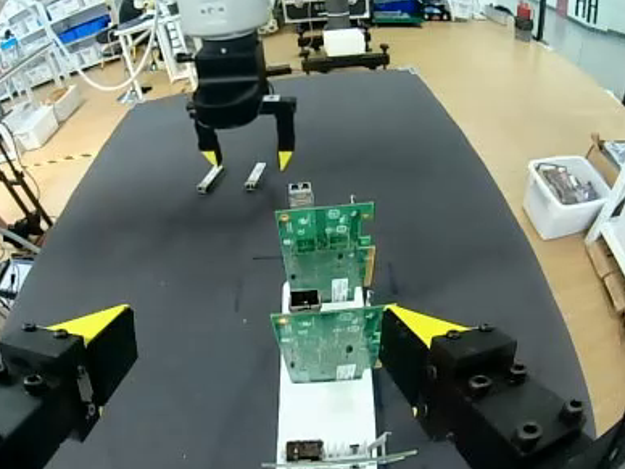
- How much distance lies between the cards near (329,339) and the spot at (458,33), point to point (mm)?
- 3606 millimeters
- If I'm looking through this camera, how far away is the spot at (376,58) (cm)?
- 196 centimeters
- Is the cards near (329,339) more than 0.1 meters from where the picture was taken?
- yes
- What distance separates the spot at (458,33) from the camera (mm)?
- 2763 millimeters
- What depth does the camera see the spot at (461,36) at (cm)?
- 271 centimeters
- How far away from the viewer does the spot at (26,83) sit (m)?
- 2.62 meters
